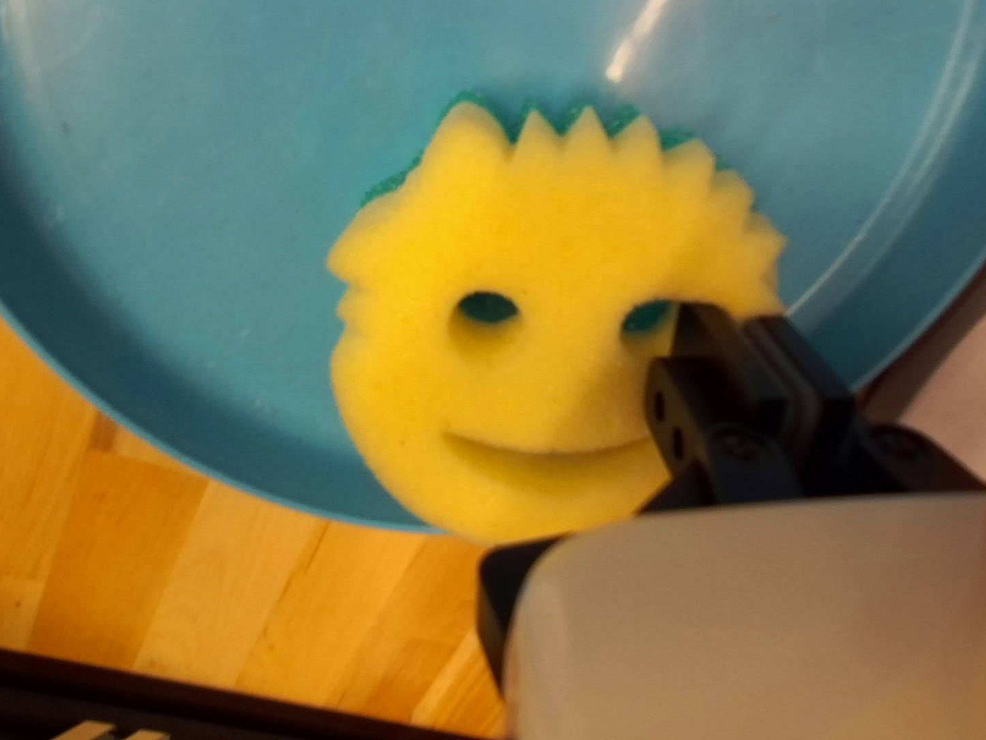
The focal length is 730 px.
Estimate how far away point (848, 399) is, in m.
0.116
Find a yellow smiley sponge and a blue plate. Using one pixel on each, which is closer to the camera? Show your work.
Yellow smiley sponge: pixel (521, 263), depth ≈ 14.2 cm
Blue plate: pixel (146, 144), depth ≈ 16.4 cm
Comparison: 14.2 < 16.4
Closer to the camera: yellow smiley sponge
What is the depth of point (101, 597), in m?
0.236
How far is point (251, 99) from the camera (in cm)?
16.2
